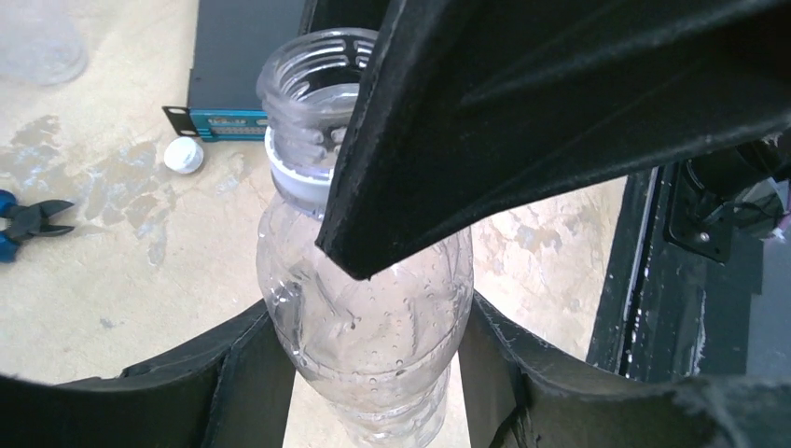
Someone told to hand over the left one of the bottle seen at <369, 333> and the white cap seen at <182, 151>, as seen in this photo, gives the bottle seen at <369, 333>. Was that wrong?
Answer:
yes
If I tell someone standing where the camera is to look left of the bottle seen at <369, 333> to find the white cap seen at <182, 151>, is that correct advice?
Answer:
yes
